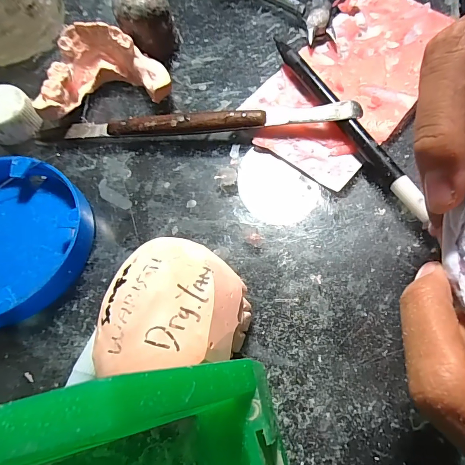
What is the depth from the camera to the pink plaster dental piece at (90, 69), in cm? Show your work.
Edge pixels: (32, 103), (171, 79)
Real size parallel to the image plane ≈ 7.7 cm
Apparent size = √((171 - 32)² + (103 - 79)²) = 141 px
Focal length ≈ 340 px
Distance = focal length · real size / apparent size = 340 · 7.7 / 141 = 18.6 cm
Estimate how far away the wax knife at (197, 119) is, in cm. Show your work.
Edge pixels: (64, 133), (364, 111)
Real size parallel to the image plane ≈ 15.8 cm
Apparent size = √((364 - 64)² + (133 - 111)²) = 301 px
Distance = focal length · real size / apparent size = 340 · 15.8 / 301 = 17.8 cm
